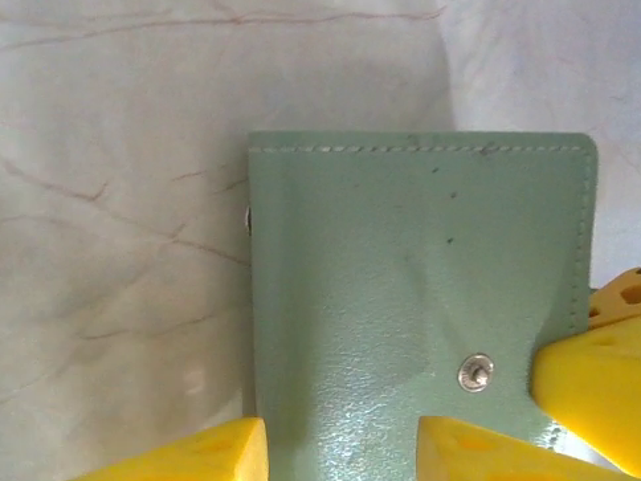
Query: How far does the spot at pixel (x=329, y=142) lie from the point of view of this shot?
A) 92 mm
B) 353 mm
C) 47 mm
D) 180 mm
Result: A) 92 mm
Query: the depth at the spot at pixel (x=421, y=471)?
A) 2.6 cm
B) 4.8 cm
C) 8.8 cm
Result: C) 8.8 cm
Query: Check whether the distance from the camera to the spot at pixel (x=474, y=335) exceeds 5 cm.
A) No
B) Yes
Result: B) Yes
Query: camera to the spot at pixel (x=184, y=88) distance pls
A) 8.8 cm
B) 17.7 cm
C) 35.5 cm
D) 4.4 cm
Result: A) 8.8 cm
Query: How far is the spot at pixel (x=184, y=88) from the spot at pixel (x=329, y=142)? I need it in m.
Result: 0.026 m.
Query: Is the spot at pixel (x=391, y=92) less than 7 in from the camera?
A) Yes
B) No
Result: A) Yes
